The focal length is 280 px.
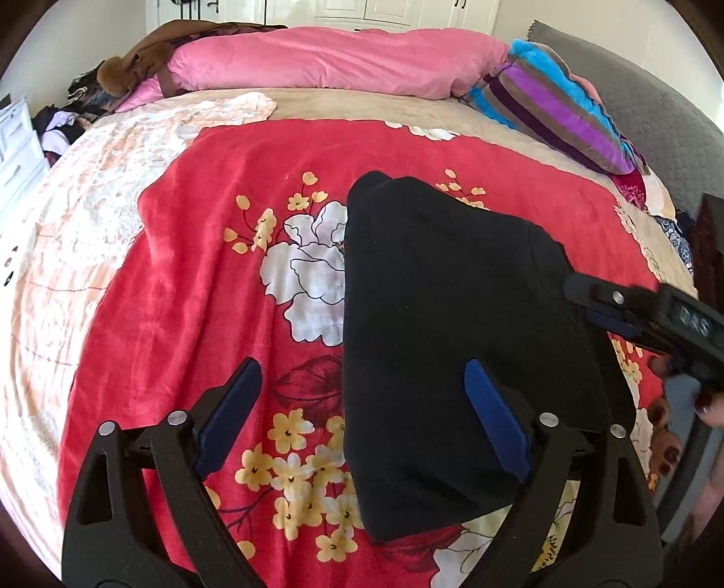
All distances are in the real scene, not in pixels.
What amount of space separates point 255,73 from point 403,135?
46.5 centimetres

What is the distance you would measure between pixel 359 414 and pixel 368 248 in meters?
0.102

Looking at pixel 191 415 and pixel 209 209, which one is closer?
pixel 191 415

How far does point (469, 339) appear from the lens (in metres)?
0.140

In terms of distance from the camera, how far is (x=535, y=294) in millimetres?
145

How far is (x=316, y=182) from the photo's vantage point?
281 millimetres

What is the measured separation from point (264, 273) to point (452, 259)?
14.2 centimetres

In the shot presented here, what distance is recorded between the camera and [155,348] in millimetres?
156

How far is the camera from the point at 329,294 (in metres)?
0.211

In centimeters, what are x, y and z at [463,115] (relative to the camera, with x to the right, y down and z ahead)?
(24.9, -42.5, 55.6)

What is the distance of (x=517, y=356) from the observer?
0.428ft

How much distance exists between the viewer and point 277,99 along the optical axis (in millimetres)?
482

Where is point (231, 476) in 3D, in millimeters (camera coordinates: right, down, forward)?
(-75, 108, 121)

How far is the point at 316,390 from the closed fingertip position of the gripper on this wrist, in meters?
0.055

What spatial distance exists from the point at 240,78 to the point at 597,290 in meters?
0.801

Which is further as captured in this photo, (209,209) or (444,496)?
(209,209)

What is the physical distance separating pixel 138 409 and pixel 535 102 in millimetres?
853

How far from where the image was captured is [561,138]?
1.680ft

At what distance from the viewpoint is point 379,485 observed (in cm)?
11.3

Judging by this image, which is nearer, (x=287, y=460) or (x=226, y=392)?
(x=226, y=392)

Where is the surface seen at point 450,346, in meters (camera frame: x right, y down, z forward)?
(0.047, 0.030, 0.140)

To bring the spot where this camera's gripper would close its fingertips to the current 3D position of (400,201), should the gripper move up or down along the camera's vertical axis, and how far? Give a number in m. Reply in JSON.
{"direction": "up", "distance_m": 0.096}

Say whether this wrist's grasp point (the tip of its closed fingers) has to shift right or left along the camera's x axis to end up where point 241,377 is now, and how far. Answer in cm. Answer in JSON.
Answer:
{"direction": "left", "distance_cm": 4.4}

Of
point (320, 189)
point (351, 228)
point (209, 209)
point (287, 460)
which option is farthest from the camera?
point (320, 189)

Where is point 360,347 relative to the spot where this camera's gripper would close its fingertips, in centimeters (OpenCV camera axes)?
(0.0, -0.3, 1.9)

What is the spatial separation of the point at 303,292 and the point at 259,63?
2.158 feet

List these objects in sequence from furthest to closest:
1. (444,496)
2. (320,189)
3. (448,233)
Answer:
(320,189) > (448,233) > (444,496)
